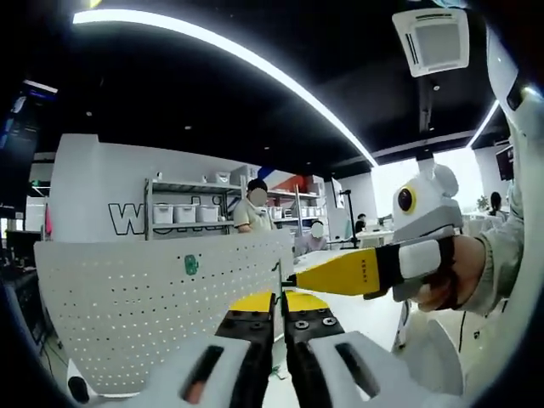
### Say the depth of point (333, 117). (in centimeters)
~237.8 centimeters

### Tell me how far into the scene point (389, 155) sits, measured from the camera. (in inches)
~181.3 inches

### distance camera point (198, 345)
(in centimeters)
~4.8 centimeters

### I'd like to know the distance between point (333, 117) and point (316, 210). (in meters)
~2.642 meters

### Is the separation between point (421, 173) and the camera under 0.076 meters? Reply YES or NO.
NO

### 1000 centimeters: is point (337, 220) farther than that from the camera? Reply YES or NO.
NO

